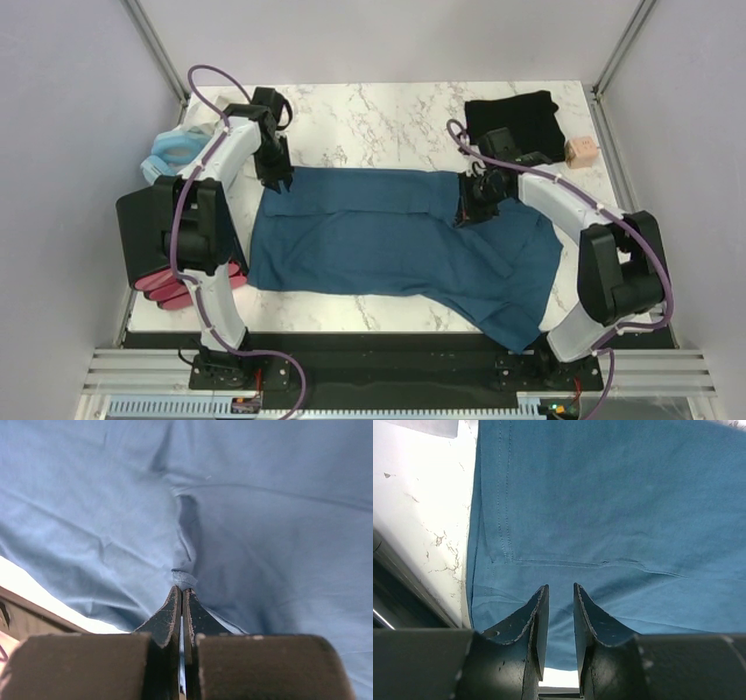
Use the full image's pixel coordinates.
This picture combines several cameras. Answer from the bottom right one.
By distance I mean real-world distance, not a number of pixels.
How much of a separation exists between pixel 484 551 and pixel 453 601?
0.274ft

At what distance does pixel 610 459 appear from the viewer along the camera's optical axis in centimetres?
16.7

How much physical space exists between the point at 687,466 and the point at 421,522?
0.220 m

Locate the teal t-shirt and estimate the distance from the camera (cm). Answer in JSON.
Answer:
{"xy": [617, 507], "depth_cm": 19.0}

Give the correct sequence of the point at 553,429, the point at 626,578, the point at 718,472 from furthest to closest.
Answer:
the point at 626,578 → the point at 718,472 → the point at 553,429

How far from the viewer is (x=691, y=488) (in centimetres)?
18.2

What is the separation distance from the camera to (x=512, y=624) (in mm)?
83

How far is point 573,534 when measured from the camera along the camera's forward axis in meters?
0.204

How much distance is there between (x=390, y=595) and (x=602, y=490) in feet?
0.627

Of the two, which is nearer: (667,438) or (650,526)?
(667,438)

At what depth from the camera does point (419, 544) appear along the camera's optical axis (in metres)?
0.205

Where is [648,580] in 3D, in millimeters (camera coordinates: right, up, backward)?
(90, -20, -237)

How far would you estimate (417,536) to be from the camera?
0.200m

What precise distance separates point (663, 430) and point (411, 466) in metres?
0.182

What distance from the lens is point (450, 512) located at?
188 mm

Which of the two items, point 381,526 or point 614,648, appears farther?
point 381,526

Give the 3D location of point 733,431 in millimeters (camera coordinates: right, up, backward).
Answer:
(119, 91, -158)

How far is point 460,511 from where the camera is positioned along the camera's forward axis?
0.616 ft
